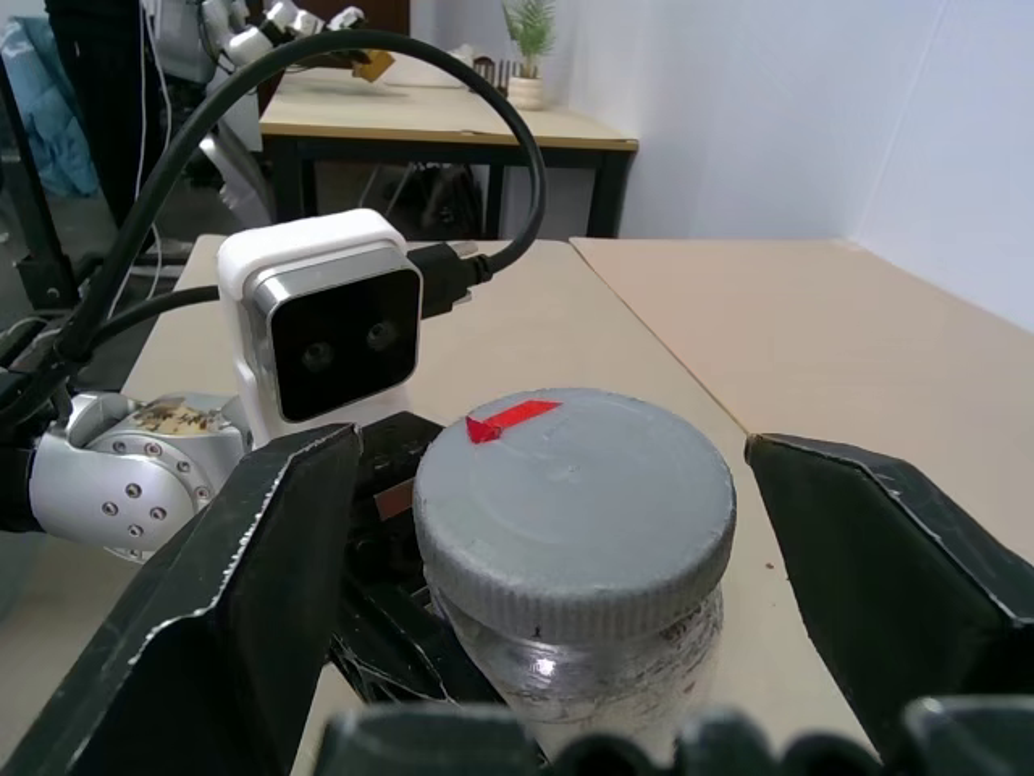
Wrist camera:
To grasp the round grey lid near (579, 526), the gripper must open about 47 mm.
The estimated depth of the round grey lid near (579, 526) from the camera is 89 mm.
